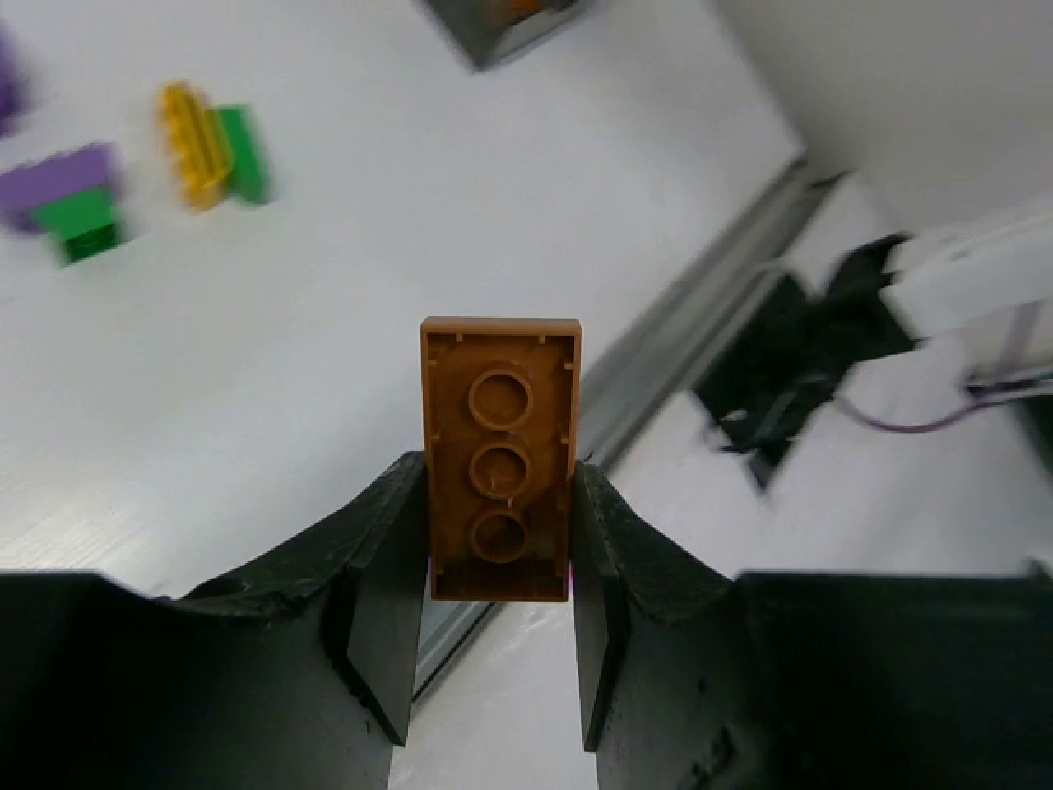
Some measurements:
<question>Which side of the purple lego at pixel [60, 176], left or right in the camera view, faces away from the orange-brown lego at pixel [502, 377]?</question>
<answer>Left.</answer>
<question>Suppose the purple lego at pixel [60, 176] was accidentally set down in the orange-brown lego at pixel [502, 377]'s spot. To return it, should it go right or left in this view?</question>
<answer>Left.</answer>
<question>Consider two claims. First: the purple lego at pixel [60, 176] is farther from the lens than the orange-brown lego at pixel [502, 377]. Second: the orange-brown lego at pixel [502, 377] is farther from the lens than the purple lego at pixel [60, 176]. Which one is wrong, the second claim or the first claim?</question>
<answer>The second claim.</answer>
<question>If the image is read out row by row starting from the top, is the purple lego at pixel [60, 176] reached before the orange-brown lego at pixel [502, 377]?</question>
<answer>Yes.</answer>
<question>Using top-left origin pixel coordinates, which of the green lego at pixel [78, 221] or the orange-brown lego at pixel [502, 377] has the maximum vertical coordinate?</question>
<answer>The orange-brown lego.</answer>
